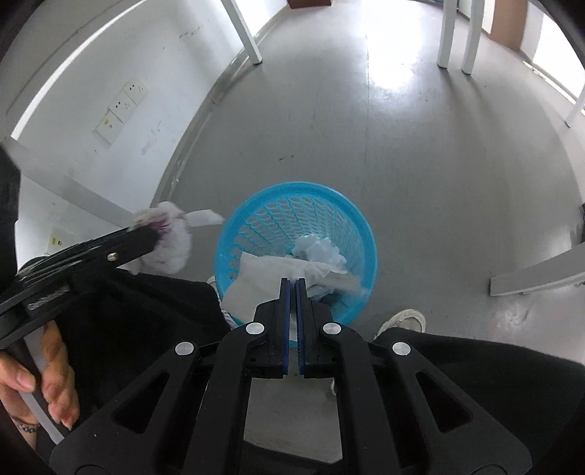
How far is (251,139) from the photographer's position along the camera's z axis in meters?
0.770

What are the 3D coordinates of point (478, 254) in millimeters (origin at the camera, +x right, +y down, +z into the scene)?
(514, 62, 455)

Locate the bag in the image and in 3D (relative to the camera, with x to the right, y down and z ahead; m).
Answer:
(172,245), at (-0.085, 0.010, 0.146)

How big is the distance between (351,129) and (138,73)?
772 millimetres

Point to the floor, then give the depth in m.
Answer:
(402, 146), 0.613 m

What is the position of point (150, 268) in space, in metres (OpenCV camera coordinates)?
(-0.104, 0.027, 0.142)

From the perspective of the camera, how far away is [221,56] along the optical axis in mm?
852

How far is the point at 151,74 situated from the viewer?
540mm

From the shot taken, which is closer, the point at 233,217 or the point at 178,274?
the point at 233,217

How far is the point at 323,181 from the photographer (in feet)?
2.096

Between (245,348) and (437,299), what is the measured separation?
561 millimetres

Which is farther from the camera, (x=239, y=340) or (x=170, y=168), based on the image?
(x=170, y=168)

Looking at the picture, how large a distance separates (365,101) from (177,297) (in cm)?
85.2

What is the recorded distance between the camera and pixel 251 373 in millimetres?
67

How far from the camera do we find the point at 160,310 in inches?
11.26

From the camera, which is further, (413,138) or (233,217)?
(413,138)

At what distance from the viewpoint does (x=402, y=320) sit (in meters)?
0.421

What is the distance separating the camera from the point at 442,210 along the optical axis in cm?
52.2

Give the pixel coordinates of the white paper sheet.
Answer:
[256, 278]

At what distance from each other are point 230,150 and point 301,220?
1.581 ft
